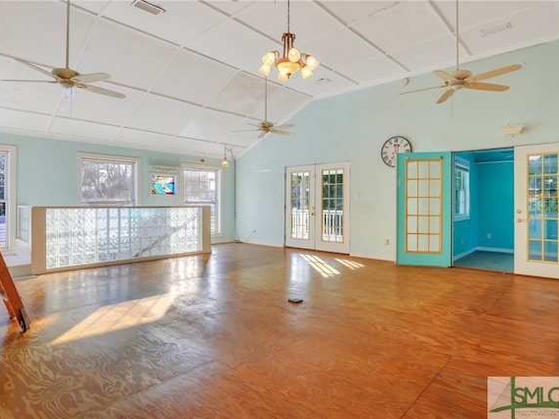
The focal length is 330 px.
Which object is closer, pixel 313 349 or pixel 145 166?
pixel 313 349

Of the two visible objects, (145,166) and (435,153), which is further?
(145,166)

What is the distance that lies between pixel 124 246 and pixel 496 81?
751cm

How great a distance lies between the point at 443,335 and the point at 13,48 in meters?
6.60

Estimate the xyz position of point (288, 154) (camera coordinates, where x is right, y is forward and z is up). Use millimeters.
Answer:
(246, 8983, 1492)

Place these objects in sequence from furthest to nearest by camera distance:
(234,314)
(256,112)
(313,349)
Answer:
1. (256,112)
2. (234,314)
3. (313,349)

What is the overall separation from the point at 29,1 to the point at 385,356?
5681 millimetres

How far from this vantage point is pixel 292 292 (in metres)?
4.51

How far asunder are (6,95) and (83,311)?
442 centimetres

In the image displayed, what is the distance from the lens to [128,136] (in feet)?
25.4

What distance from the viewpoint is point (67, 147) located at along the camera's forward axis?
720 centimetres

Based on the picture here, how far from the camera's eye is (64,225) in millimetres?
5683

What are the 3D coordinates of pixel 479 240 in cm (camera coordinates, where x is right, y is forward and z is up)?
(555, 923, -86)

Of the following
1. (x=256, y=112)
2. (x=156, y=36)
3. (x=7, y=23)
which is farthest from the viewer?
(x=256, y=112)

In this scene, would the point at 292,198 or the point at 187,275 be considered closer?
the point at 187,275

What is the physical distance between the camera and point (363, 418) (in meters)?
1.88

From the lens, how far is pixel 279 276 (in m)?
5.48

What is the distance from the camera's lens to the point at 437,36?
207 inches

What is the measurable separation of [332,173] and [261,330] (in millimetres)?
5555

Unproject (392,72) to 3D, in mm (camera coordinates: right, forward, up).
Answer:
(2276, 6701, 2782)

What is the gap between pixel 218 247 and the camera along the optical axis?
9.13 metres

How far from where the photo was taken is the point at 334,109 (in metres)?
7.95

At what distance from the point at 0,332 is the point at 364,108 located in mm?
7139
